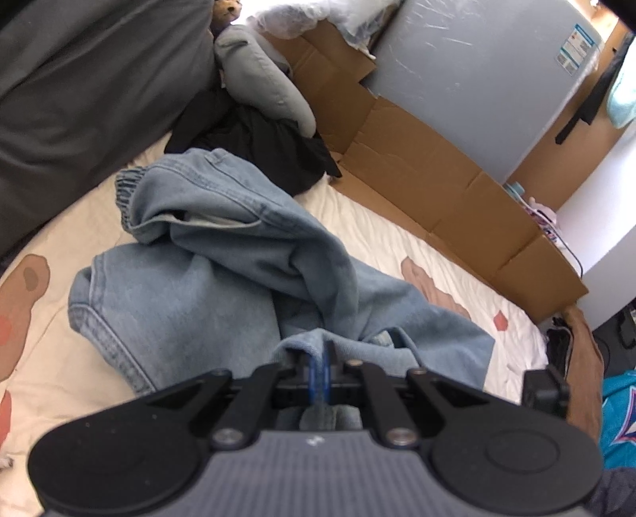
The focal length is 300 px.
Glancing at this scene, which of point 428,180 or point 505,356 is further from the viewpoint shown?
point 428,180

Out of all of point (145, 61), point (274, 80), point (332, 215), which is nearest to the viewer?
point (145, 61)

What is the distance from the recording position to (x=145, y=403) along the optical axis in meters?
0.07

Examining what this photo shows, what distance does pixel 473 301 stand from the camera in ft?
1.95

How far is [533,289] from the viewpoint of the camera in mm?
647

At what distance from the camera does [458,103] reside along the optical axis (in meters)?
0.54

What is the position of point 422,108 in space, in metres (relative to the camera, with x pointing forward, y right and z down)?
(0.578, 0.251, -0.408)

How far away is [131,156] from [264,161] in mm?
221

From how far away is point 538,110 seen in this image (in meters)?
0.46

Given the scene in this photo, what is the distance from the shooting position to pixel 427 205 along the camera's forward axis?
0.70 meters

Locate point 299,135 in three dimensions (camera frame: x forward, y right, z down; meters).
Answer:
(0.448, -0.031, -0.242)

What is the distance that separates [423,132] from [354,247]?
0.36 m

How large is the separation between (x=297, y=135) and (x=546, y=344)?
2.734 ft

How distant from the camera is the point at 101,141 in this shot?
292 mm

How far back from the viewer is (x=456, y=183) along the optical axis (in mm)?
632

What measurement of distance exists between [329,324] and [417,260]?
32.8 centimetres

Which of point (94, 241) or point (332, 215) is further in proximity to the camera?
point (332, 215)

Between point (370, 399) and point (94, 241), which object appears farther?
point (94, 241)

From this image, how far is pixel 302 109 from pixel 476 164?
42.5 cm

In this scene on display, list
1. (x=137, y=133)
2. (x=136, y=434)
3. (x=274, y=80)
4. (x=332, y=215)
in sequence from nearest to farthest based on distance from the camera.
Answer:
(x=136, y=434) < (x=137, y=133) < (x=274, y=80) < (x=332, y=215)

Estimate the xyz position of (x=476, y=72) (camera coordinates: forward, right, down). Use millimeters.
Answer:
(469, 366, -477)

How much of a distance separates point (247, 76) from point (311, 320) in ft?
1.32

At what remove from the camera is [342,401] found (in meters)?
0.10
